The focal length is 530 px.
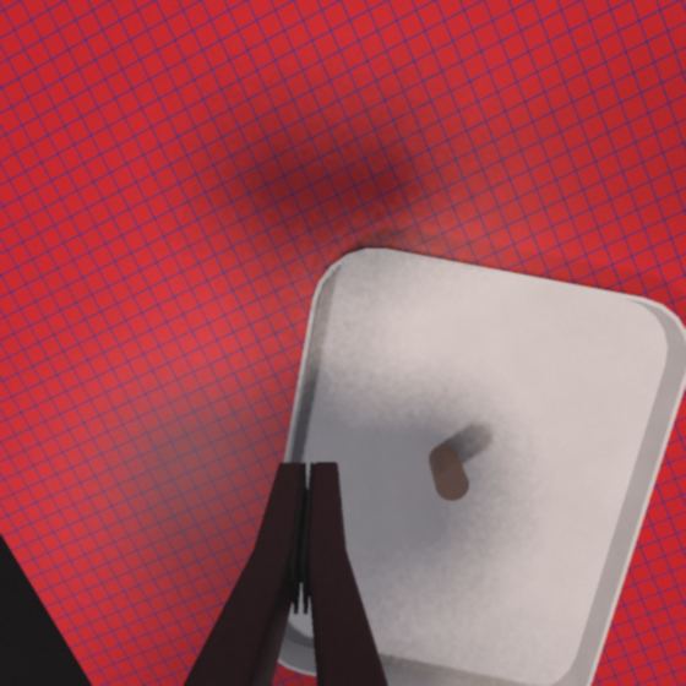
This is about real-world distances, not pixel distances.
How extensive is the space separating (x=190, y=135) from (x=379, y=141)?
93mm

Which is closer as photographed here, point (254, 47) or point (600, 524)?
point (254, 47)

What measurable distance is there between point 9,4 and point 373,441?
0.915 ft

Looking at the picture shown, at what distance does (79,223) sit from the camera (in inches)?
10.71

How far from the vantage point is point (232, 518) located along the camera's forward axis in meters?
0.296

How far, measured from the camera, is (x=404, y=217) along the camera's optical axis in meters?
0.262

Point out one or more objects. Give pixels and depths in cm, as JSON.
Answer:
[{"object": "tray", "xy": [527, 446], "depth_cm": 27.6}, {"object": "cap", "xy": [448, 473], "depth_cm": 24.8}]

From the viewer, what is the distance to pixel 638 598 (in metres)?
0.290

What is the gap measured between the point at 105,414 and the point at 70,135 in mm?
144

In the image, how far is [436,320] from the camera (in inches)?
10.52

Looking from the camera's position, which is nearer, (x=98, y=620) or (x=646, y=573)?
(x=646, y=573)

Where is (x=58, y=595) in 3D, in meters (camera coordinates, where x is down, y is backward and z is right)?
(0.148, -0.310, -0.166)

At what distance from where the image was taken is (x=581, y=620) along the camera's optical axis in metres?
0.291

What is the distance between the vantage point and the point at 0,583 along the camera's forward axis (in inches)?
23.12

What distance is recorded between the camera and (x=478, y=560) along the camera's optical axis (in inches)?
11.36

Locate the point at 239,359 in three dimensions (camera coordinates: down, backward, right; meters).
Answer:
(0.009, -0.280, -0.054)

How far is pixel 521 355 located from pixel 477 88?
0.427ft

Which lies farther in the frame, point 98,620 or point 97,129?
point 98,620
